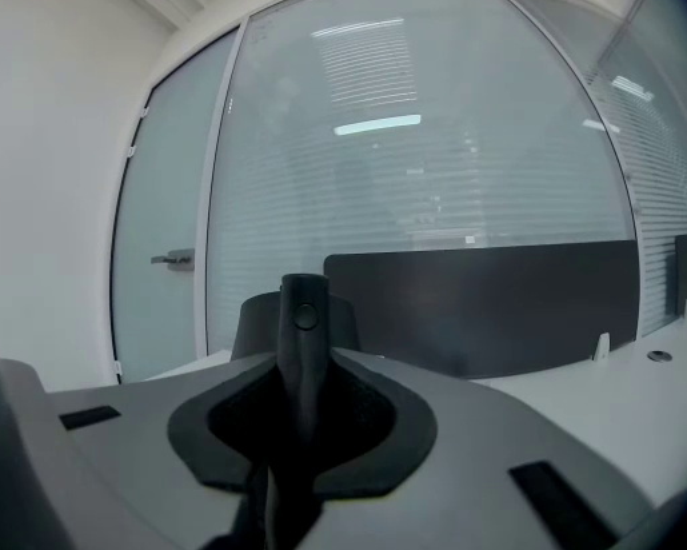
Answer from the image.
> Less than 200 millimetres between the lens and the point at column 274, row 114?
no
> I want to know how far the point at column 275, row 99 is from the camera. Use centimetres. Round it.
approx. 52 centimetres
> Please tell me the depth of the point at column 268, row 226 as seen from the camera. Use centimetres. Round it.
approx. 51 centimetres
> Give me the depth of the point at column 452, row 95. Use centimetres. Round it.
approx. 40 centimetres
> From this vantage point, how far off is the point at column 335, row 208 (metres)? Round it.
approx. 0.47 metres
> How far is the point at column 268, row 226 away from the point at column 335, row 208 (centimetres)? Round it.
approx. 19 centimetres
